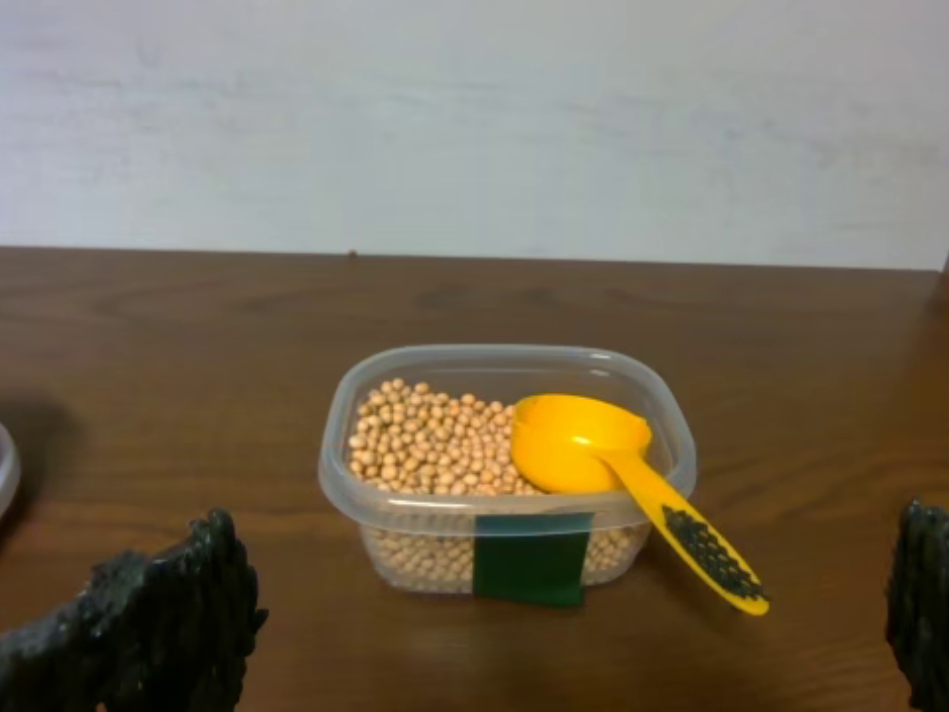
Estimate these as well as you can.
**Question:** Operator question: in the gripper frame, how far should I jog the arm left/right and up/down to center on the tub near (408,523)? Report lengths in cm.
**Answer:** It's 5.6 centimeters to the left and 8.4 centimeters down.

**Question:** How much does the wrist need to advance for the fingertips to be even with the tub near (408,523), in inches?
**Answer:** Roughly 4.6 inches.

